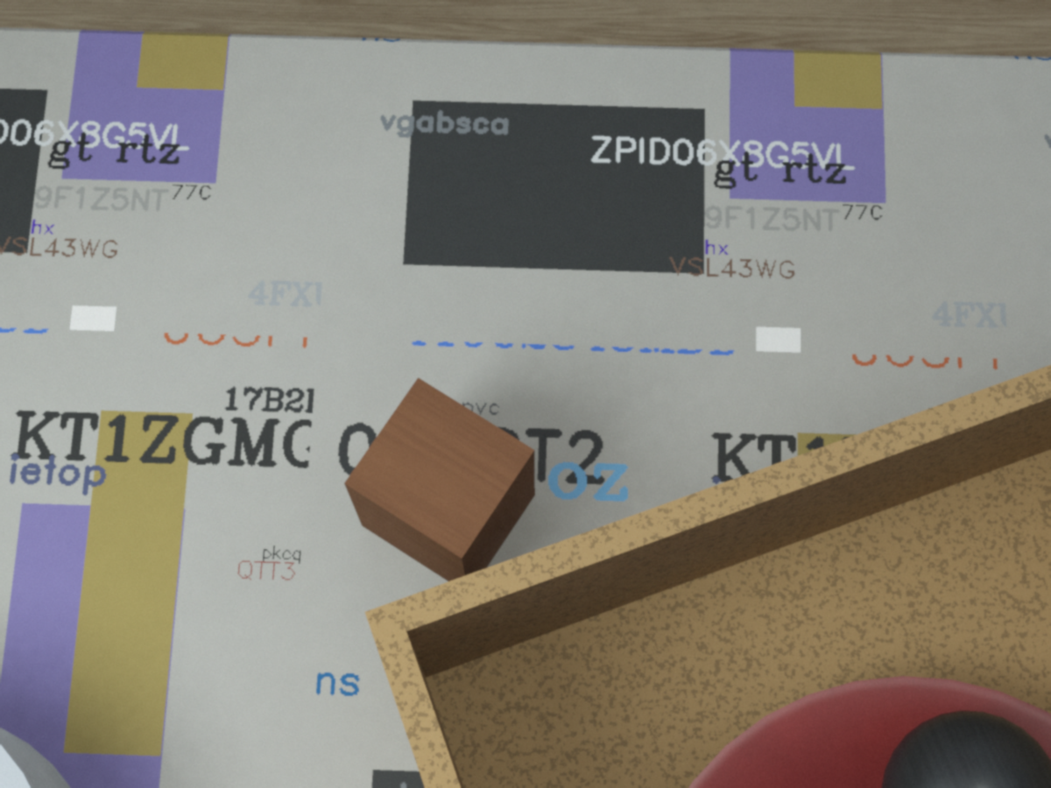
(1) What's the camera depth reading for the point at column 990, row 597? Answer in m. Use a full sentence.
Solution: The distance from the camera to the point at column 990, row 597 is 0.482 metres.
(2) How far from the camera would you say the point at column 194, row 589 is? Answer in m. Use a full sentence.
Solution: The distance between the lens and the point at column 194, row 589 is 0.488 metres.
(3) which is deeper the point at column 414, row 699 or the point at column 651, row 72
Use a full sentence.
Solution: Between the point at column 651, row 72 and the point at column 414, row 699, the one that lies farther from the camera is the point at column 651, row 72.
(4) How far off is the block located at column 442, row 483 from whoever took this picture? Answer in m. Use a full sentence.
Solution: From where the picture was taken, the block located at column 442, row 483 is about 0.447 metres away.
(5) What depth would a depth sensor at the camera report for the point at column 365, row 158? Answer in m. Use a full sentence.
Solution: The range from the camera to the point at column 365, row 158 is 0.525 metres.
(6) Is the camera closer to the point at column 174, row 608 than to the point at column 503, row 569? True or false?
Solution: False
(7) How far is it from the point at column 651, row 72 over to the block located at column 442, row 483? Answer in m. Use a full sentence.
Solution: The segment joining the point at column 651, row 72 and the block located at column 442, row 483 has a length of 0.156 metres.
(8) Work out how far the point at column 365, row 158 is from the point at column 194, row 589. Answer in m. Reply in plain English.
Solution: Straight-line distance, the point at column 365, row 158 to the point at column 194, row 589: 0.134 metres.
